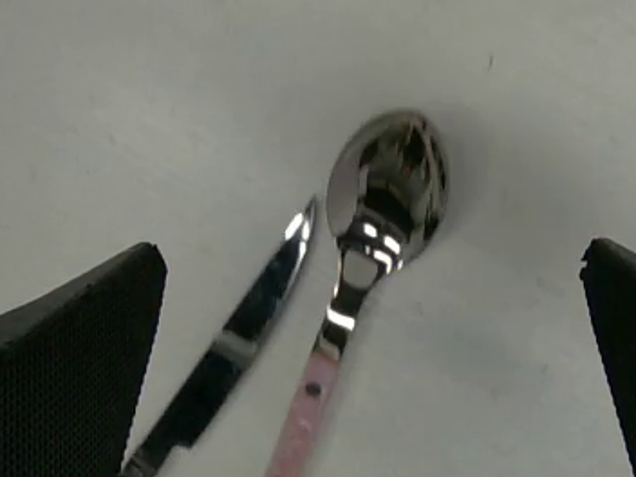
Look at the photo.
| the knife at (224,349) sideways distance from gripper (centimetres; use signs: + is left) | 5.8 |
| forward gap from the jaw tips along the gripper's axis to the knife at (224,349) (centimetres) | 3.3 |
